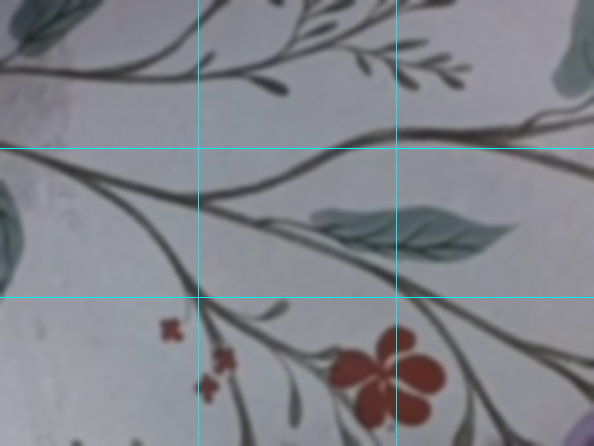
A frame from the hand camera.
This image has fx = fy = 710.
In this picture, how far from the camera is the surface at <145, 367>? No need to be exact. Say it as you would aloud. Eleven centimetres
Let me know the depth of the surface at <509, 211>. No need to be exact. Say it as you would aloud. Ten centimetres
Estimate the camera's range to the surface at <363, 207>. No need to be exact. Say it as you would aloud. Eleven centimetres
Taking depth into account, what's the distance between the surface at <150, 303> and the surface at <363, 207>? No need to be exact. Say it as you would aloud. Four centimetres
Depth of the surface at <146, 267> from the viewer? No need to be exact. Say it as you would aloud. Eleven centimetres
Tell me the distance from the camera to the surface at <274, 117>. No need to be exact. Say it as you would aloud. Eleven centimetres
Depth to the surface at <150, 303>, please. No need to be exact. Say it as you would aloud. Eleven centimetres
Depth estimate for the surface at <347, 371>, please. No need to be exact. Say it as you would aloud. Ten centimetres
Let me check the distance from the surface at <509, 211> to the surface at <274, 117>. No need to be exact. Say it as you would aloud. Four centimetres
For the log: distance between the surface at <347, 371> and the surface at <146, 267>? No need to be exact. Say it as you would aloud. Four centimetres
